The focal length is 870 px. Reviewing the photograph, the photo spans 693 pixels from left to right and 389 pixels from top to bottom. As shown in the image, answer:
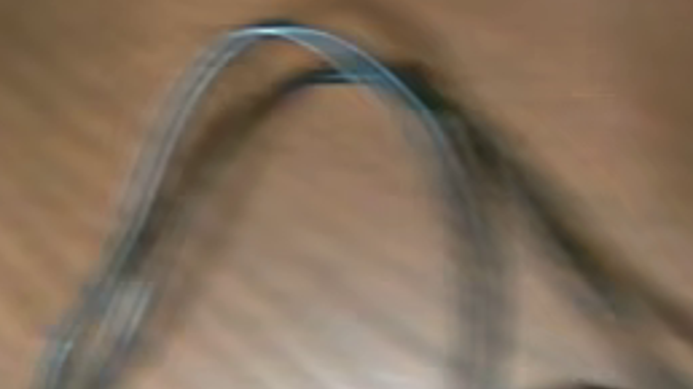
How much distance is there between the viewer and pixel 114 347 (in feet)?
0.77

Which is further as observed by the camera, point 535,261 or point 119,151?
point 119,151

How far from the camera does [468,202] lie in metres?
0.20

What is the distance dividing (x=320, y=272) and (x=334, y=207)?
1.6 cm

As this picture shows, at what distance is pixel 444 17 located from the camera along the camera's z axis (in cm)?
20.3

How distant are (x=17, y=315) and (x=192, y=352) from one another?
0.06m

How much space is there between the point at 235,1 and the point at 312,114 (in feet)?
0.12

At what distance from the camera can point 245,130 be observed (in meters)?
0.22

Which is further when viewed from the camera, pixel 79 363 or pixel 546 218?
pixel 79 363

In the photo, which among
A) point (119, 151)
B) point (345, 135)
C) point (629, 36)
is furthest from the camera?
point (119, 151)

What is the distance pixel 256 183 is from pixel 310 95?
2.6cm

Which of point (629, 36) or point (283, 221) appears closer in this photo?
point (629, 36)

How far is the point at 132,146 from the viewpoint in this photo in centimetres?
23.5

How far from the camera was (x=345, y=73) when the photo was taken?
0.695ft

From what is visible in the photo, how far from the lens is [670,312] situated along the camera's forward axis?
180 mm

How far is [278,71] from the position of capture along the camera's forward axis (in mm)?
219

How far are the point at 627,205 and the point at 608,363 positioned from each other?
1.30 inches

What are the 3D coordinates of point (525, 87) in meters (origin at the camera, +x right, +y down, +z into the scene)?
(0.038, -0.023, 0.195)

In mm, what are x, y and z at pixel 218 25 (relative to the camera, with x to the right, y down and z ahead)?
(-34, -44, 227)

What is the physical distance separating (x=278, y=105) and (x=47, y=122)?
0.08 m

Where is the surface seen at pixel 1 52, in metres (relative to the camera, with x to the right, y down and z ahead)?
(-0.104, -0.043, 0.257)

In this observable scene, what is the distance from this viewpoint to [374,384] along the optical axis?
8.01 inches

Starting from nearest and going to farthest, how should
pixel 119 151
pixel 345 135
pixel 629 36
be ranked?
pixel 629 36, pixel 345 135, pixel 119 151
